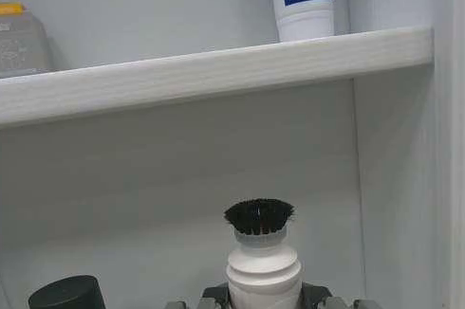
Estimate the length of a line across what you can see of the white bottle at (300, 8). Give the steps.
Physical size ≈ 3.3 cm
Endpoints: (274, 9), (332, 7)
Apparent size = √((332 - 274)² + (9 - 7)²) = 58 px
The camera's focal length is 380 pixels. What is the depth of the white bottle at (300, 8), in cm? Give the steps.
Distance = focal length × physical size / apparent size = 380 × 3.3 / 58 = 21.6 cm
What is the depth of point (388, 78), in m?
0.22
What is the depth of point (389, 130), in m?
0.23
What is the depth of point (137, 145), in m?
0.26
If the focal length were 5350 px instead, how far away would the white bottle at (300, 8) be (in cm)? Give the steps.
Distance = focal length × physical size / apparent size = 5350 × 3.3 / 58 = 304.4 cm
